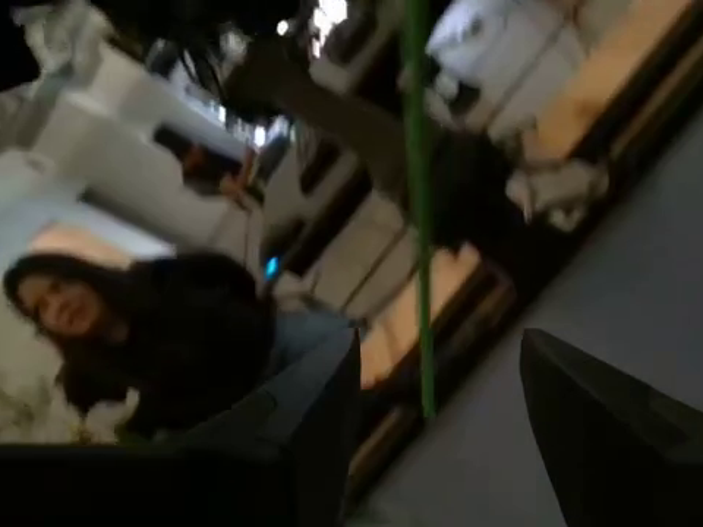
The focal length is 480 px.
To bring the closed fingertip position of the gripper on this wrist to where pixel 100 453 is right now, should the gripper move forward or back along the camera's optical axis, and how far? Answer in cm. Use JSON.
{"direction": "back", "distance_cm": 7.1}

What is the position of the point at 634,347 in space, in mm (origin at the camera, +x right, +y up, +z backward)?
(182, -54, -288)

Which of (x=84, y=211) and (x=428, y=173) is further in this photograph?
(x=84, y=211)

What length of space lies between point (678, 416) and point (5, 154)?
19.454ft

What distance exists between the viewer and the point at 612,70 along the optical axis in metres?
0.43

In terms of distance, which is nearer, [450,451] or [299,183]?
[450,451]

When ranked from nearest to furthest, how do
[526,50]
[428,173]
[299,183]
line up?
[428,173] → [299,183] → [526,50]

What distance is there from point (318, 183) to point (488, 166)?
1.804 feet

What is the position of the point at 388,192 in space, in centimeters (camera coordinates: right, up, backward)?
(2.8, 5.2, -34.6)

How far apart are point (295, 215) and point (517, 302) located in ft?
1.78

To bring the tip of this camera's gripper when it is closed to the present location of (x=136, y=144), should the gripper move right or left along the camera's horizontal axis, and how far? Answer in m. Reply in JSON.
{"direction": "left", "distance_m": 2.140}

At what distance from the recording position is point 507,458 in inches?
12.95

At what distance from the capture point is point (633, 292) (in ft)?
1.01

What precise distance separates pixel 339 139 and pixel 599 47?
31.1cm

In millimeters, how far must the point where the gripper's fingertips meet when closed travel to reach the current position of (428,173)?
239

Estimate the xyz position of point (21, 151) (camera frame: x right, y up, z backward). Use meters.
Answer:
(-3.145, 1.073, -4.867)

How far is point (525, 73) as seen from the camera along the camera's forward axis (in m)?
2.30

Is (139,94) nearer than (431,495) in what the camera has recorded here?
No

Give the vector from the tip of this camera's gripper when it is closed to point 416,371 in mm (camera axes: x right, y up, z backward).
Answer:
(35, -74, -301)

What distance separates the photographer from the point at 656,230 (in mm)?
314

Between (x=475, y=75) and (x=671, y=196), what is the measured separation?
2754mm

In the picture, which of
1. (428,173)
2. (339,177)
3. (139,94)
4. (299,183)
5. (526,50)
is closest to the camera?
(428,173)

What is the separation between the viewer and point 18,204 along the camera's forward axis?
5041 mm

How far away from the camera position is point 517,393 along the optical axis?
0.35 m

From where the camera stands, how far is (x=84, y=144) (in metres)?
4.92

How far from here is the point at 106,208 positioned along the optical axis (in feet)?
16.85

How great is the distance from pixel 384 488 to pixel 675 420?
1.337ft
